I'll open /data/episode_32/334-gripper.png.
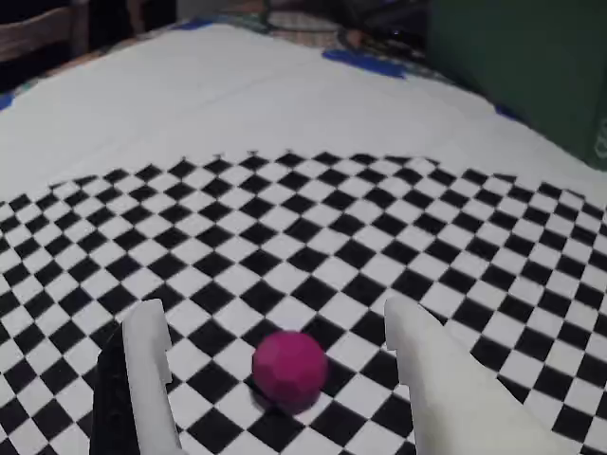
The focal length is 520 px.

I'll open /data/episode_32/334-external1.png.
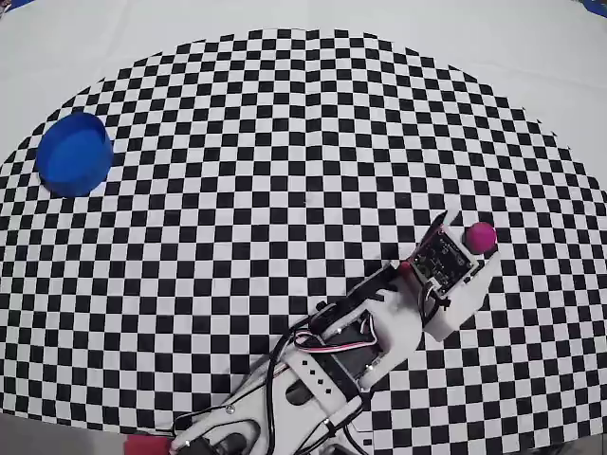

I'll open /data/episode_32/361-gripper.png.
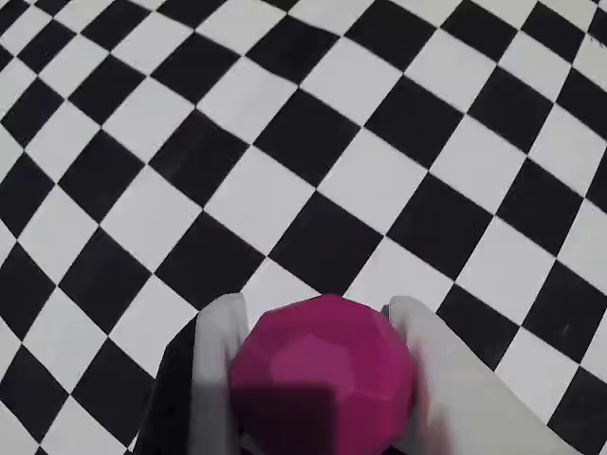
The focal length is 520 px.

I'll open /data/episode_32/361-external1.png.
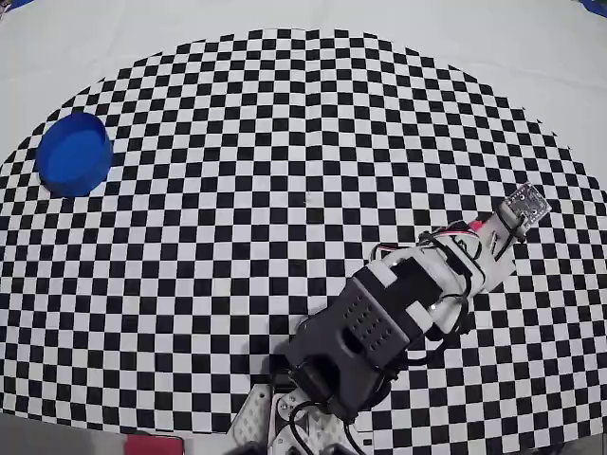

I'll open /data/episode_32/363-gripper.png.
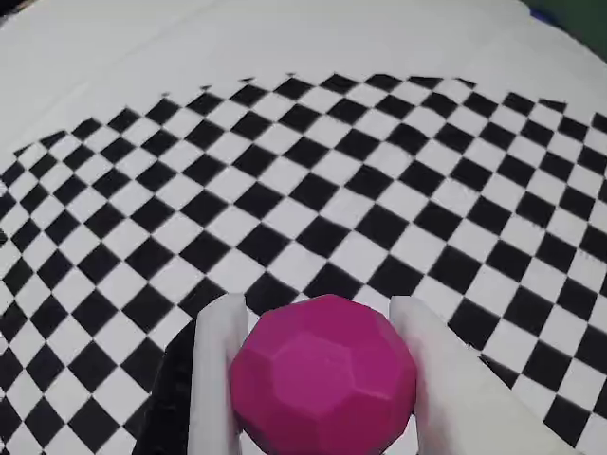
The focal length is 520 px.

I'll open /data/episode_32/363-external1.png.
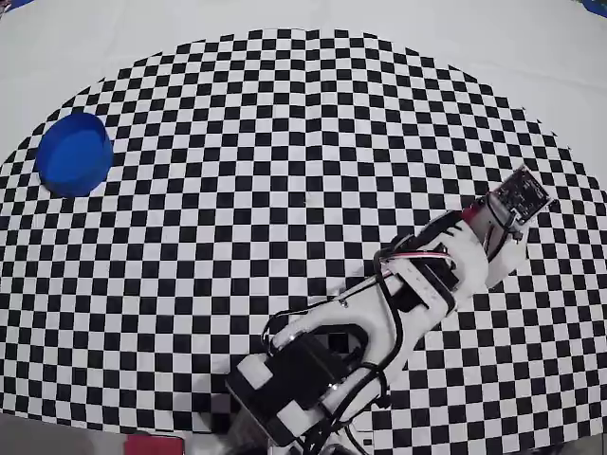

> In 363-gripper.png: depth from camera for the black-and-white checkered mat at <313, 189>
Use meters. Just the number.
0.262
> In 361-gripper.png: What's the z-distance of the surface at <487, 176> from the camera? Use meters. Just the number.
0.127
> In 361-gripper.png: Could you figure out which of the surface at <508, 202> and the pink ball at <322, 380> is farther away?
surface at <508, 202>
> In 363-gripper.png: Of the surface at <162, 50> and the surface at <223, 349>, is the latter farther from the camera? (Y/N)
N.
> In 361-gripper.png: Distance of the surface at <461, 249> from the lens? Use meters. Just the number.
0.122
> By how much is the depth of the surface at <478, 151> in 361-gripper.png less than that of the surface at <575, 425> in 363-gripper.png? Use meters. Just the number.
0.055
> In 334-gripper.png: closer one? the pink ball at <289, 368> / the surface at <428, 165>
pink ball at <289, 368>
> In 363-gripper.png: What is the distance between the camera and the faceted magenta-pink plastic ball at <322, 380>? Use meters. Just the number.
0.081
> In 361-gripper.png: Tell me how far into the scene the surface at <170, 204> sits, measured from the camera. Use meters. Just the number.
0.123
